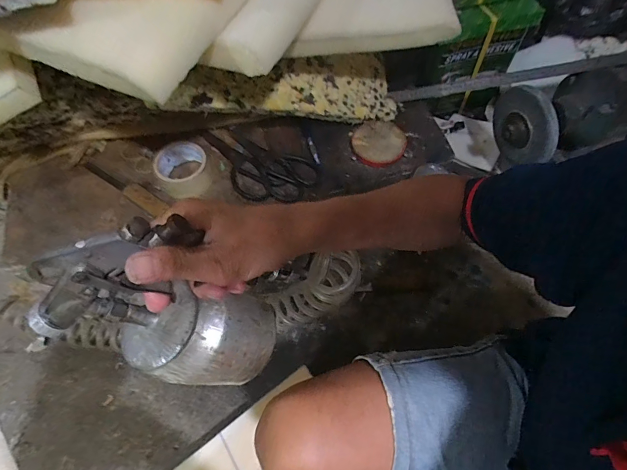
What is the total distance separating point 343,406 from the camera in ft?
1.150

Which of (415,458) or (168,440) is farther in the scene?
(168,440)

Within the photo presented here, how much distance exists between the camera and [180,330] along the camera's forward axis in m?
0.311

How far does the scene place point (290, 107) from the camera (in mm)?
638

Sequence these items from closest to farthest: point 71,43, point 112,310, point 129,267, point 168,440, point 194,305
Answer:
point 129,267 < point 112,310 < point 194,305 < point 71,43 < point 168,440

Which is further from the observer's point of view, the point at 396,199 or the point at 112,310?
the point at 396,199

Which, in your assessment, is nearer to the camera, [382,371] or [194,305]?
[194,305]

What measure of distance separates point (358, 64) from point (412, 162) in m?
0.221

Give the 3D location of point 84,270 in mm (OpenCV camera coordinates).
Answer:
(-143, 22, 243)

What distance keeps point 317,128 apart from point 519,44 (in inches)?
20.87

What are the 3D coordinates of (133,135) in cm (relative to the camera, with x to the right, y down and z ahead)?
(-34.0, -19.0, 73.2)

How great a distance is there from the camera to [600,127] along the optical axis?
719mm

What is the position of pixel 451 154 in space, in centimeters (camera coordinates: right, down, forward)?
(27.3, -15.9, 70.8)

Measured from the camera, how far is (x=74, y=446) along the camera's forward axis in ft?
2.233

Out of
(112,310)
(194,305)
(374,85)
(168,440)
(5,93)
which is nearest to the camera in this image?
(112,310)

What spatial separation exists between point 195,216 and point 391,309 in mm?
579

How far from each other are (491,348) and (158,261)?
1.352 feet

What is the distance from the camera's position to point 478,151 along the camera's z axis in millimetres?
882

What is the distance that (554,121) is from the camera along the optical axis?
64.7cm

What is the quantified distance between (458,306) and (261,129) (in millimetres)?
558

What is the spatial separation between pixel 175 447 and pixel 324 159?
58.3 centimetres

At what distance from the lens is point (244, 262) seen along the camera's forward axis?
0.854ft

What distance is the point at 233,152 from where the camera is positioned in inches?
28.34
